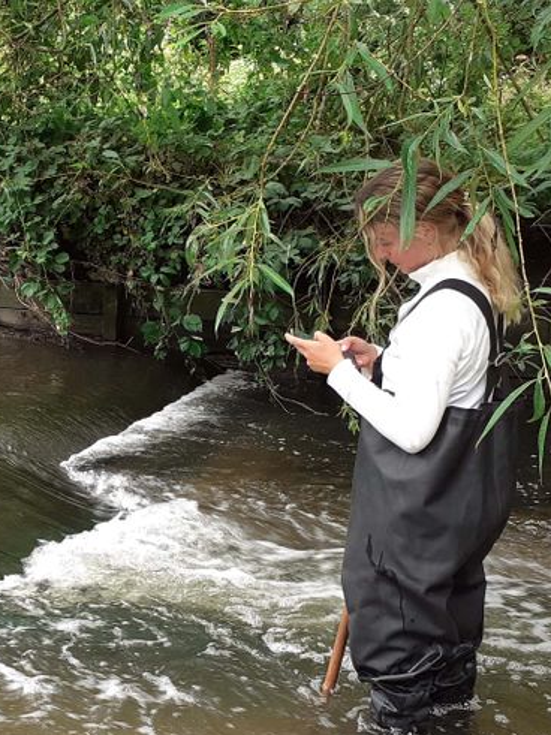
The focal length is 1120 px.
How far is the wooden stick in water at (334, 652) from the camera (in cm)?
351.0
